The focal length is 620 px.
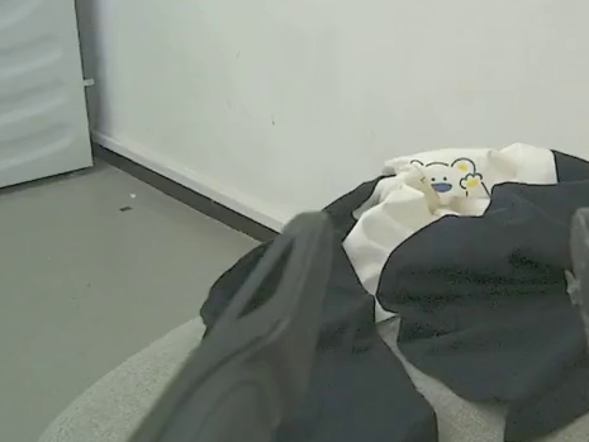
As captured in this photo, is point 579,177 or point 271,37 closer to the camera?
point 579,177

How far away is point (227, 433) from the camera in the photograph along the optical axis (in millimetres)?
75

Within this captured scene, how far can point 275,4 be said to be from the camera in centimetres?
103.2

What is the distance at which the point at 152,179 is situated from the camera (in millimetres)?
1553

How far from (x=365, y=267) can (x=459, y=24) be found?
1.625 ft

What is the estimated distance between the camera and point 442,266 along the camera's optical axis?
367 millimetres

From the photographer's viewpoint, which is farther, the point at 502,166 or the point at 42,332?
the point at 42,332

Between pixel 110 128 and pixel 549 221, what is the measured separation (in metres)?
1.36

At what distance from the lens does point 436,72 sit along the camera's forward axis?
83.9 cm

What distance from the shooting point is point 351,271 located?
41.5 cm

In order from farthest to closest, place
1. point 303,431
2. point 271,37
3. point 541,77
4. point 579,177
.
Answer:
point 271,37 > point 541,77 > point 579,177 > point 303,431

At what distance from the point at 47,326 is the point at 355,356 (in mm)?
857

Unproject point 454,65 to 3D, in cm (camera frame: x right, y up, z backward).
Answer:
(20.7, 20.6, -81.2)

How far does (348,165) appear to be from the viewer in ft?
3.39

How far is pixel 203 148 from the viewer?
1.33 metres

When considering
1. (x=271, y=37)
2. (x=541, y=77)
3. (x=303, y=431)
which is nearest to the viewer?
(x=303, y=431)

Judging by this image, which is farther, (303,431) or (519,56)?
(519,56)

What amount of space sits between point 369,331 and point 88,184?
4.525ft

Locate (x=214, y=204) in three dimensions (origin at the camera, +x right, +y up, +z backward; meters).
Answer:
(-0.156, 0.035, -1.386)

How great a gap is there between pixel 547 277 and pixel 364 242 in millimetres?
121

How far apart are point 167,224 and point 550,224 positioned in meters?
1.12

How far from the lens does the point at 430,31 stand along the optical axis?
0.82m

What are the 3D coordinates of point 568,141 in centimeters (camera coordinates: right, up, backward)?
(33.1, 9.3, -72.3)
